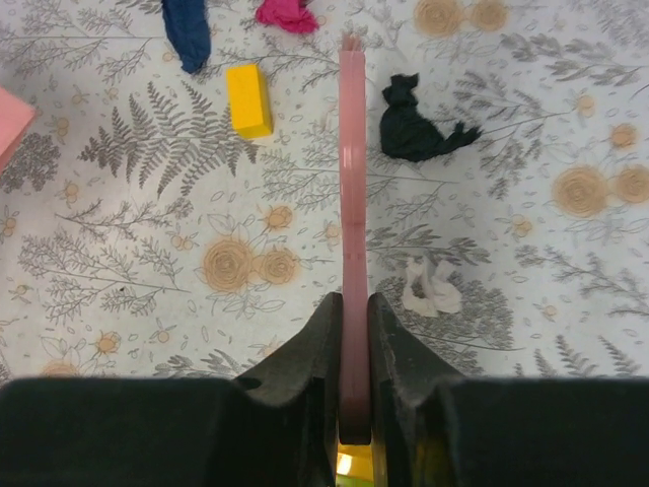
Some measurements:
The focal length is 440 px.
Looking at the spot at <415, 99> and the spot at <29, 152>, the camera sits closer to the spot at <415, 99>.
Of the spot at <22, 51> and the spot at <385, 193>, the one with the larger depth is the spot at <22, 51>.
Looking at the spot at <547, 285> and the spot at <65, 54>, what sits nearer the lens is the spot at <547, 285>.
Measured from the camera, the spot at <555, 223> is 319mm away.
Measured in 3D, the distance from the spot at <29, 152> to the spot at <22, 51> is 94mm.
In the real scene, the spot at <385, 193> and the spot at <547, 285> are separated by 141mm, point to point.
